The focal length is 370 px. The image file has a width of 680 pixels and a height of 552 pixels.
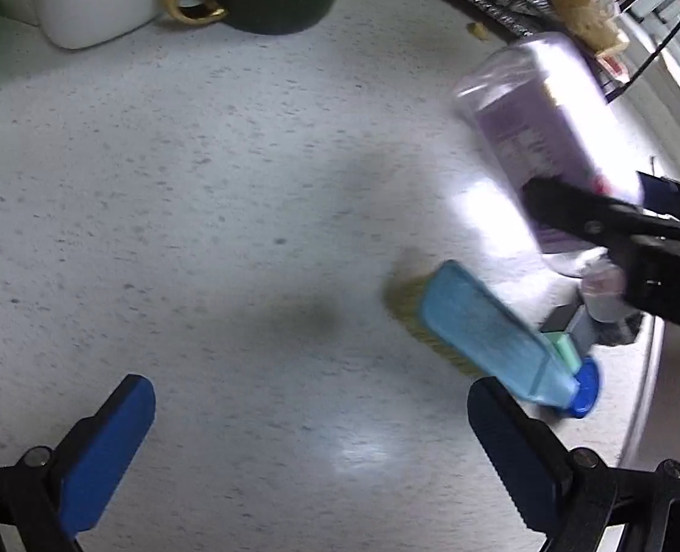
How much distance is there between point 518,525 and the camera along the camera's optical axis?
0.193 m

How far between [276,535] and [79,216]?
189 millimetres

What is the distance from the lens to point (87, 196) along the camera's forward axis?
157 mm

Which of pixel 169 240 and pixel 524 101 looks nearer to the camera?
pixel 524 101

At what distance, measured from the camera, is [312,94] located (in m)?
0.204

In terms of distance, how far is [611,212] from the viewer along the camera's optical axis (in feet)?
0.337

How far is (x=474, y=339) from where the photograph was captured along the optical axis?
0.175 meters

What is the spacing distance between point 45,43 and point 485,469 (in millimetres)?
396

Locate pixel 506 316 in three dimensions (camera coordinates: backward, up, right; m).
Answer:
(-0.184, -0.022, 0.088)

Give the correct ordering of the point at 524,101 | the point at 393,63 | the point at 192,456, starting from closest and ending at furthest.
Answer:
1. the point at 524,101
2. the point at 192,456
3. the point at 393,63

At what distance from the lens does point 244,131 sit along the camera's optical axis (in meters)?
0.188

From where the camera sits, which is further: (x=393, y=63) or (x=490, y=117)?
(x=393, y=63)

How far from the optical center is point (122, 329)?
153 mm

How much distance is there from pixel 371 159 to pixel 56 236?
0.175 m

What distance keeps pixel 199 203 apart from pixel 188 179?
15 mm

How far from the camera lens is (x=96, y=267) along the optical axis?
0.503ft

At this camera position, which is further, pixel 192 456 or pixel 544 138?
pixel 192 456

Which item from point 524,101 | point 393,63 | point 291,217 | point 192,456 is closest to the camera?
point 524,101

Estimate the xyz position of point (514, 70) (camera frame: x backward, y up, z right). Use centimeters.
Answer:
(-11.8, 7.7, 6.8)

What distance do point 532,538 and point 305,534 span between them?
0.170m

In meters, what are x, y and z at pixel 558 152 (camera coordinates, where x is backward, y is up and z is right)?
(-0.117, 0.044, 0.082)

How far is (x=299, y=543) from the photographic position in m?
0.156

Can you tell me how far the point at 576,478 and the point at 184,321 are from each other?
0.161 meters
